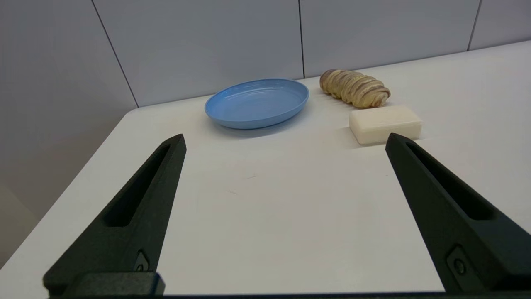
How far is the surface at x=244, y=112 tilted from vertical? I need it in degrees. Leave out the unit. 90
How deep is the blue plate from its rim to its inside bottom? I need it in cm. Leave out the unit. 2.3
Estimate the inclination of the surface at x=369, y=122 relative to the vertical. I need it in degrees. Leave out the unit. 86
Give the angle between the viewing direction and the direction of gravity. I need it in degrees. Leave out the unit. 57
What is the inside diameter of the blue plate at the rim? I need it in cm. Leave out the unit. 19.0
